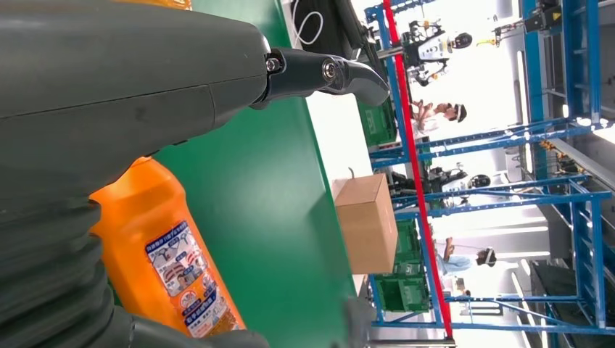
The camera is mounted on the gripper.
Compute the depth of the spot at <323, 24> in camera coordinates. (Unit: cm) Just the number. 67.0
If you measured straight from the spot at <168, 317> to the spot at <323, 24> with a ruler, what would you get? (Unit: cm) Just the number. 62.5
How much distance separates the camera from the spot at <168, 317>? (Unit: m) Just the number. 0.250
